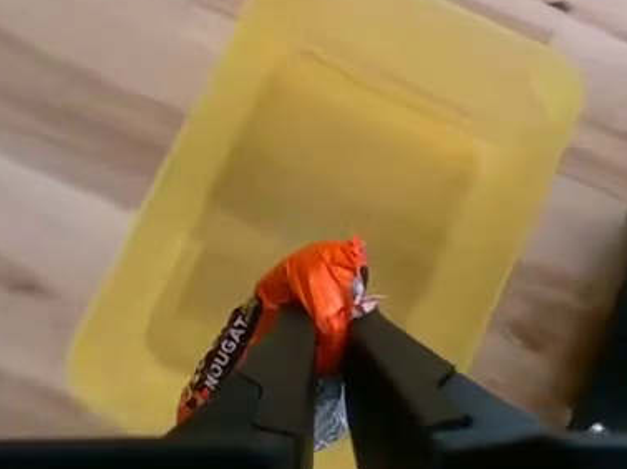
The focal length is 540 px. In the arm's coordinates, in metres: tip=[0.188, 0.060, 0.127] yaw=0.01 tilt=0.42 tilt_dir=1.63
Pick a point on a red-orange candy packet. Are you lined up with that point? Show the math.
Red-orange candy packet: pixel (307, 290)
Where the gripper would land: (314, 291)
Gap right in the picture ≈ -0.006 m
Gap up in the picture ≈ 0.008 m
Picture right, in the arm's axes = (cos(yaw), sin(yaw)) = (cos(0.01), sin(0.01)) = (1.000, 0.010)
Picture up, in the arm's axes = (-sin(yaw), cos(yaw)) = (-0.010, 1.000)
Move = gap right * picture right + gap up * picture up = -0.006 * (1.000, 0.010) + 0.008 * (-0.010, 1.000) = (-0.006, 0.008) m
New position = tip + move = (0.188, 0.060) + (-0.006, 0.008) = (0.182, 0.068) m
Distance to move = sqrt((-0.006)^2 + 0.008^2) = 0.010 m
Lined up (within 0.02 m)? 0.010 < 0.02, so yes
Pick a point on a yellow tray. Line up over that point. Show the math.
Yellow tray: pixel (243, 184)
Where the gripper would land: (314, 291)
Gap right in the picture ≈ -0.034 m
Gap up in the picture ≈ 0.050 m
Picture right, in the arm's axes = (cos(yaw), sin(yaw)) = (cos(0.01), sin(0.01)) = (1.000, 0.010)
Picture up, in the arm's axes = (-sin(yaw), cos(yaw)) = (-0.010, 1.000)
Move = gap right * picture right + gap up * picture up = -0.034 * (1.000, 0.010) + 0.050 * (-0.010, 1.000) = (-0.035, 0.050) m
New position = tip + move = (0.188, 0.060) + (-0.035, 0.050) = (0.153, 0.110) m
Distance to move = sqrt((-0.035)^2 + 0.050^2) = 0.061 m
Lined up already (within 0.02 m)? 0.061 >= 0.02, so no
